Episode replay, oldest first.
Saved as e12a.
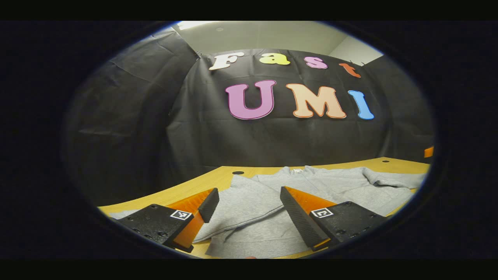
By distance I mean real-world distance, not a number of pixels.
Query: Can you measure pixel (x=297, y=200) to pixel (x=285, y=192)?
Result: 24 mm.
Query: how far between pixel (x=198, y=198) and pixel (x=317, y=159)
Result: 664 mm.
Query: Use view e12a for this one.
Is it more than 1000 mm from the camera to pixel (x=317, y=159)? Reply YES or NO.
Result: NO.
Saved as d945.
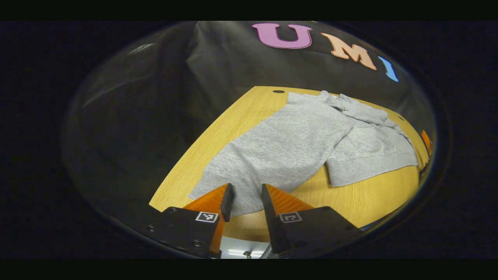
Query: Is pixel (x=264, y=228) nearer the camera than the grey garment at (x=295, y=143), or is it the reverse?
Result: Pixel (x=264, y=228).
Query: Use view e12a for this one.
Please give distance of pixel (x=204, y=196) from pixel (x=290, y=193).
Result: 85 mm.
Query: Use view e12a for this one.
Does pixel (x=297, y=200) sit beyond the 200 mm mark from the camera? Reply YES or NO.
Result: NO.
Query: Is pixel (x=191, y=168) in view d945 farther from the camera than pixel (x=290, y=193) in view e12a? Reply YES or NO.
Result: YES.
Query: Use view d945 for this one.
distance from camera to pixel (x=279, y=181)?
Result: 145 mm.
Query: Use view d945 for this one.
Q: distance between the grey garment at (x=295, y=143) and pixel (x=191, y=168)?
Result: 175 mm.
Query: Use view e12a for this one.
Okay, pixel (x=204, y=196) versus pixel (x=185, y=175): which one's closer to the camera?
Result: Pixel (x=204, y=196).
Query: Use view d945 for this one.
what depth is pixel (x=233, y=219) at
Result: 114 mm.
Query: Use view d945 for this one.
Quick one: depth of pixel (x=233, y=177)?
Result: 151 mm.
